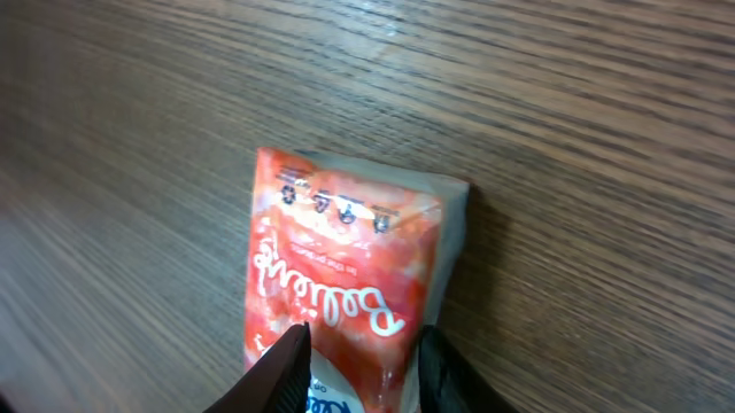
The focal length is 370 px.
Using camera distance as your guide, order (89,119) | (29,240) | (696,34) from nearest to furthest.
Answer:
(696,34)
(89,119)
(29,240)

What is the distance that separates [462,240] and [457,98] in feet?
0.123

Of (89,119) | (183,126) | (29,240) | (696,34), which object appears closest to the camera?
(696,34)

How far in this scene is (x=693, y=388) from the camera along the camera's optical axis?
0.275 feet

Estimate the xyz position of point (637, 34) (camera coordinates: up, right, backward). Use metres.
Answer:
(0.036, 0.057, -0.077)

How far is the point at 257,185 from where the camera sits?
0.319 feet

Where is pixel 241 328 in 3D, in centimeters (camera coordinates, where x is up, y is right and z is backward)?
(-5.1, -5.0, -15.2)

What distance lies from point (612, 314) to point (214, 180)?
13.5 cm

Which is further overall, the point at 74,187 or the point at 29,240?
the point at 29,240

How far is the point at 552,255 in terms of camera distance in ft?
0.303

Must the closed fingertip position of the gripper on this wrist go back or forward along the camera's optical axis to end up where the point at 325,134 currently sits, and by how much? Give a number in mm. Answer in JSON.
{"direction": "forward", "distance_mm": 22}

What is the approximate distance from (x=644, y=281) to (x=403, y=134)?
6.8 centimetres

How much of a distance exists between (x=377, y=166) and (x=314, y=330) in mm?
45

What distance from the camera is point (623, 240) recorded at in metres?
0.085

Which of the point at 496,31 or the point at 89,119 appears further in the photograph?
the point at 89,119

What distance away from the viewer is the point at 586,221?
88mm

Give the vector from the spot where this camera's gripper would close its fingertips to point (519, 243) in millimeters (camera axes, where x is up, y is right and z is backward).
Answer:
(25, 40, -1)

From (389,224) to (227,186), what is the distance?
84mm

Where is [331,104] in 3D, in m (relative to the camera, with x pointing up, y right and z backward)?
(0.031, -0.010, -0.114)

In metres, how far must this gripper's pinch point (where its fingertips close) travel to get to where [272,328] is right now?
0.025

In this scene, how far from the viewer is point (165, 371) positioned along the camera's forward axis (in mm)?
186

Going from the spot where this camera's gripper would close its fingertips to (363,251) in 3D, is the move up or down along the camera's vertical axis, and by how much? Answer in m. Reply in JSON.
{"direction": "up", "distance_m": 0.024}

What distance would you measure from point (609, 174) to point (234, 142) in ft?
0.380

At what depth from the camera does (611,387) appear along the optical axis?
0.300 feet

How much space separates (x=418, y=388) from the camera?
0.094 m

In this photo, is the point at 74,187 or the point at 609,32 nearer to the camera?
the point at 609,32

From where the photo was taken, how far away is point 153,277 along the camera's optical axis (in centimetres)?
17.6
